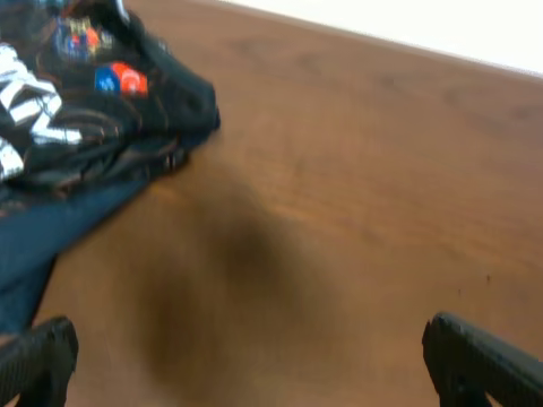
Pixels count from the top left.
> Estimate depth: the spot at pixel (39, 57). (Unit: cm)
Approximately 26.7 centimetres.
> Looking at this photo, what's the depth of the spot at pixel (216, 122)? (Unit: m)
Depth: 0.319 metres.
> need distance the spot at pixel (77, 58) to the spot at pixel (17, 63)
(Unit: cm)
Roughly 4.3 centimetres.
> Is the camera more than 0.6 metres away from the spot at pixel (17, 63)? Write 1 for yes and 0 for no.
0
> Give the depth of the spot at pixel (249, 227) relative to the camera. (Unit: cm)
Approximately 33.4 centimetres.
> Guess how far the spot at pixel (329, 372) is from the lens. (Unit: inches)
I'd say 11.1 inches.
